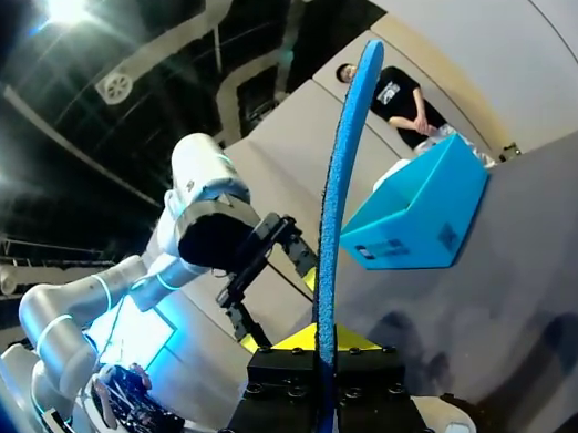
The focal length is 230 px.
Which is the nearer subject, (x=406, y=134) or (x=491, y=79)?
(x=491, y=79)

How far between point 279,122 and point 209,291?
1.54 m

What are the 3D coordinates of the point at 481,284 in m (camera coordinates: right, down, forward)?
(0.278, 0.094, 0.244)

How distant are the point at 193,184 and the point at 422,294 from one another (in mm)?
423

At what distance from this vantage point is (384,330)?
0.37 m

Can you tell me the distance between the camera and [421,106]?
1464 mm

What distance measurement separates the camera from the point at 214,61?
11.694 feet

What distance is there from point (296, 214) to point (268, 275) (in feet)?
1.73

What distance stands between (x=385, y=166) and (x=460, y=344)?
1893 mm

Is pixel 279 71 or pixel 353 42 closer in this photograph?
pixel 353 42

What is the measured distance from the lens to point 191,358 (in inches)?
62.00

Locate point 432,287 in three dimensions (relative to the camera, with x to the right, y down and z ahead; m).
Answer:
(0.255, 0.125, 0.347)

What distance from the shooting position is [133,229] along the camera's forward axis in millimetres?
5022

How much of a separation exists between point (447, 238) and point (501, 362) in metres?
0.26

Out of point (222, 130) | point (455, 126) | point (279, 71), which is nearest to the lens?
point (455, 126)

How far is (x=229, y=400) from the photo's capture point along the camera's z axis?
1.49 metres

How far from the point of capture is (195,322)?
1.73 metres

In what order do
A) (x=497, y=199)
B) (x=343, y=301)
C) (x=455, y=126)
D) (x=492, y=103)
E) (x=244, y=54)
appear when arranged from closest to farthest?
(x=497, y=199) < (x=343, y=301) < (x=492, y=103) < (x=455, y=126) < (x=244, y=54)

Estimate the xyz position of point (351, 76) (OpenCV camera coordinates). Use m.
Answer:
(0.471, -1.196, 1.670)

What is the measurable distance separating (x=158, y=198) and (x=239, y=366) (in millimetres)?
4773

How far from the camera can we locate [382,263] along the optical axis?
0.56 metres

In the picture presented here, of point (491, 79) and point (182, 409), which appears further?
point (182, 409)

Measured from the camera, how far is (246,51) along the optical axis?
3791 millimetres
